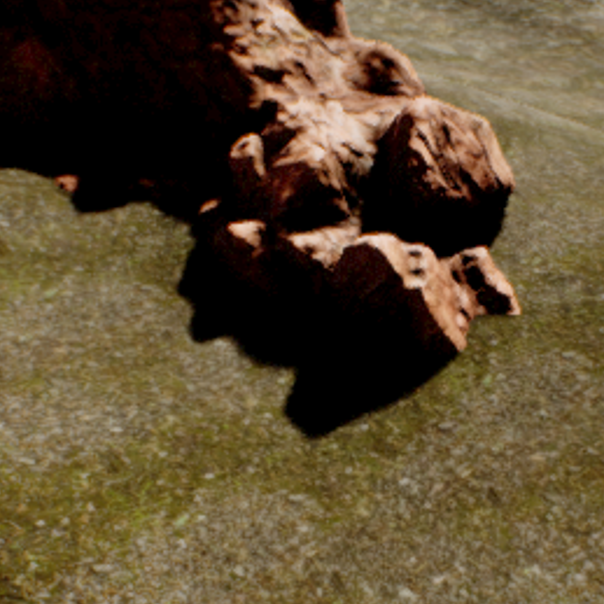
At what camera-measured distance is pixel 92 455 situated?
611 centimetres

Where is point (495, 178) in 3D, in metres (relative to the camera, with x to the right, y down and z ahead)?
(2.12, -1.30, 8.04)

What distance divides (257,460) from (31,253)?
3.64 metres

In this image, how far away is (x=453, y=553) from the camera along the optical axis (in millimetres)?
5480

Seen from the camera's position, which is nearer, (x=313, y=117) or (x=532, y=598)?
(x=532, y=598)

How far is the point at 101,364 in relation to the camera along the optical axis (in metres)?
7.01

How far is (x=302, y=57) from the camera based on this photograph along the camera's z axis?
962 centimetres

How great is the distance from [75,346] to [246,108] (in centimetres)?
350

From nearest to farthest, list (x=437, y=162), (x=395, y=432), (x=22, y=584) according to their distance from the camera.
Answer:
1. (x=22, y=584)
2. (x=395, y=432)
3. (x=437, y=162)

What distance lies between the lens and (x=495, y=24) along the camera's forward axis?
2760cm

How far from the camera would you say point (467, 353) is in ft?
23.0

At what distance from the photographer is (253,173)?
318 inches

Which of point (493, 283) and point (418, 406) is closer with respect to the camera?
point (418, 406)

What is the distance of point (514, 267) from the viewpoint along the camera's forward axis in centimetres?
792

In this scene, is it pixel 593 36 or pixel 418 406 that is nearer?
pixel 418 406

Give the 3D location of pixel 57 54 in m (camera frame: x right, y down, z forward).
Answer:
(-2.80, -2.83, 9.61)

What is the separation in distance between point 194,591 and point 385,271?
3196 mm

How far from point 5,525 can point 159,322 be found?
2.64 metres

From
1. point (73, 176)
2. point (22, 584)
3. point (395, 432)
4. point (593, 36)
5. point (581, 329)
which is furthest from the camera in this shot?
point (593, 36)

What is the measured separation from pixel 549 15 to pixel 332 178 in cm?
2421

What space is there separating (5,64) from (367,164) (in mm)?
4419

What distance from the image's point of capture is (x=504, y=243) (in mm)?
8223

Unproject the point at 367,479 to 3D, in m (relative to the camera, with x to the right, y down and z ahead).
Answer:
(0.56, 1.48, 6.03)
